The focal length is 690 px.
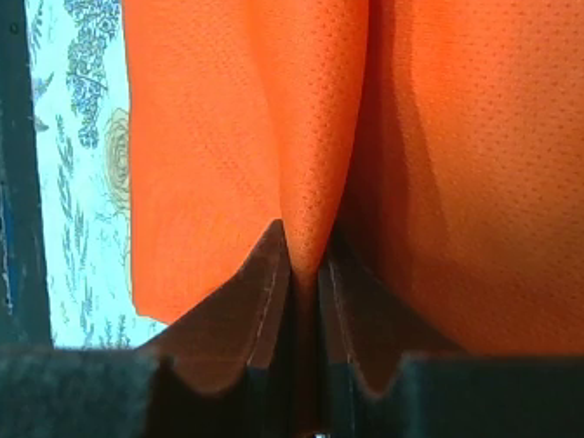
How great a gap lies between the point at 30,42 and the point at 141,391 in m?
0.324

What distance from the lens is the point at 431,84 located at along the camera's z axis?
4.23 inches

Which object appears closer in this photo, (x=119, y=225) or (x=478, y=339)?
(x=478, y=339)

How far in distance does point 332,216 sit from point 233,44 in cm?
5.0

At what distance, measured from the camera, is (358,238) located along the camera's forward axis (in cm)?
12.8

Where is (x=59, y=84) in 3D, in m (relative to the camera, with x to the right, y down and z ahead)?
(-0.102, -0.059, 0.298)

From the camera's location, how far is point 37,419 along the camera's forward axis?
0.114 feet

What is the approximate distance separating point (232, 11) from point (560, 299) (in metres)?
0.087

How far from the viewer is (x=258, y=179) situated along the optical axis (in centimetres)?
14.5

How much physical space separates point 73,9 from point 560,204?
0.235 m

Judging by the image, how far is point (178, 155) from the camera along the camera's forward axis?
0.166 metres

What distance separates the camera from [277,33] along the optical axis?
0.115m

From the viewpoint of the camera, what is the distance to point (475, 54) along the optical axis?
100 mm

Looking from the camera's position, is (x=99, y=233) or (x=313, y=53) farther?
(x=99, y=233)

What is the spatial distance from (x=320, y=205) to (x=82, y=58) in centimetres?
19.3

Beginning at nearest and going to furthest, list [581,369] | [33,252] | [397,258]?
[581,369], [397,258], [33,252]

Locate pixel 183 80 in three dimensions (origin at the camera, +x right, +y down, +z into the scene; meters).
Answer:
(-0.025, -0.032, 0.158)

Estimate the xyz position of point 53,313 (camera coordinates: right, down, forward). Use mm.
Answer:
(-116, 45, 342)

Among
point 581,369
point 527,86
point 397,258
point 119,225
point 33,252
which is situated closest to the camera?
point 581,369

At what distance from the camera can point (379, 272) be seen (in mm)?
110

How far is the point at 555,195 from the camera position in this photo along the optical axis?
94 millimetres

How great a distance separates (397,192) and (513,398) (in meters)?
0.084

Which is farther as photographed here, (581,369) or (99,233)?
(99,233)
